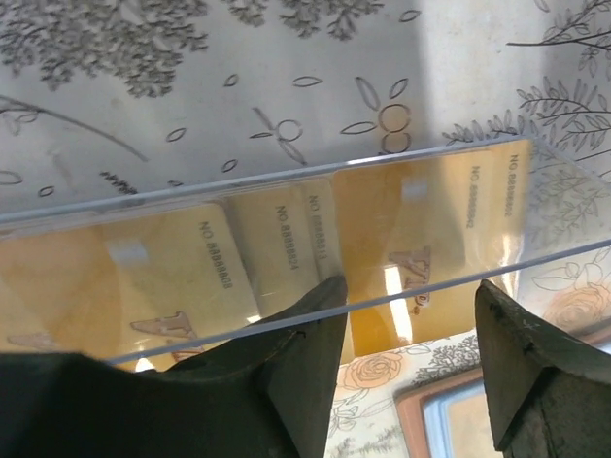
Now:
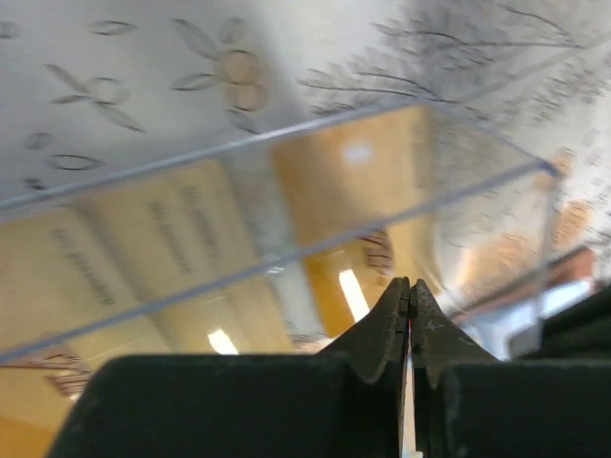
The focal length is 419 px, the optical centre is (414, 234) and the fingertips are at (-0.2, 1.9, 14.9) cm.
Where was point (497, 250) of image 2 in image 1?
[577, 296]
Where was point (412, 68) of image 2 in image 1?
[539, 129]
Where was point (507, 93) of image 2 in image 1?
out of view
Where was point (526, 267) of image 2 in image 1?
[601, 315]
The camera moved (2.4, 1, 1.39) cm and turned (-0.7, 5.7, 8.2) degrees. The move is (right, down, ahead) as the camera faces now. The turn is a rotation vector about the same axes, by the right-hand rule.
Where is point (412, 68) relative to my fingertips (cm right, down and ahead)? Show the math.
In image 1: (539, 129)
Lens distortion: small
Corrected for the turn = (539, 129) rotated by (0.7, -5.7, -8.2) degrees = (479, 112)
Disparity in x = 479 - 412 = 67 px
Pixels from centre = 479 - 414 = 65 px
Depth = (focal length * move right - pixels from centre * move ahead) / disparity = (419 * 2.4 - 65 * 1.39) / 67 = (1005.6 - 90.35) / 67 = 915.25 / 67 = 13.7 cm
Right of the camera = (x - centre x) * depth / focal length = (412 - 414) * 13.7 / 419 = -0.1 cm
Down from the camera = (y - centre y) * depth / focal length = (68 - 234) * 13.7 / 419 = -5.4 cm
Offset = (right, down, depth) - fingertips = (-0.1, -5.4, 13.7) - (-0.2, 1.9, 14.9) = (0.1, -7.3, -1.2) cm
Between the fingers? no
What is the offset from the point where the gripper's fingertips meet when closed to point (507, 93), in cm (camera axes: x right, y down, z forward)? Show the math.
In image 1: out of view, so can't triangulate
Depth by eye ≈ 15.5 cm
Right of the camera = (x - centre x) * depth / focal length = (507 - 414) * 15.5 / 419 = 3.4 cm
Down from the camera = (y - centre y) * depth / focal length = (93 - 234) * 15.5 / 419 = -5.2 cm
Offset = (right, down, depth) - fingertips = (3.4, -5.2, 15.5) - (-0.2, 1.9, 14.9) = (3.6, -7.1, 0.6) cm
Between the fingers? no
